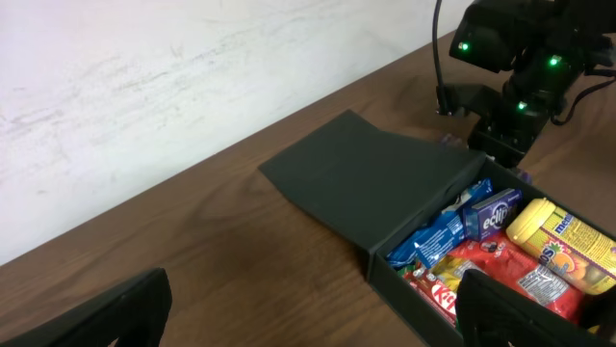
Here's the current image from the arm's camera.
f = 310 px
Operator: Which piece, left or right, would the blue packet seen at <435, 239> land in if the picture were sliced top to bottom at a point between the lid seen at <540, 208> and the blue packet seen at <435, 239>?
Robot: left
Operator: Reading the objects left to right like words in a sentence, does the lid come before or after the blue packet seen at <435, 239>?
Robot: after
